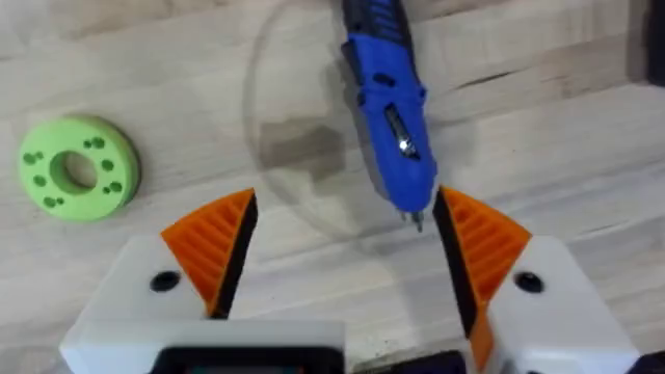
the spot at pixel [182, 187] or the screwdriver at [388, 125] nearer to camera screwdriver at [388, 125]
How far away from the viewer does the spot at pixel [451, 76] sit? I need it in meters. 0.332
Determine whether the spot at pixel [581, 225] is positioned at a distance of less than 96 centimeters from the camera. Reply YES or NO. YES.
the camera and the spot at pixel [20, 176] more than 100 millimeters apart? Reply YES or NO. YES.
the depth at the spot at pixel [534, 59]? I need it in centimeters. 33.3
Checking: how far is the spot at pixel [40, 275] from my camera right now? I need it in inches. 14.2
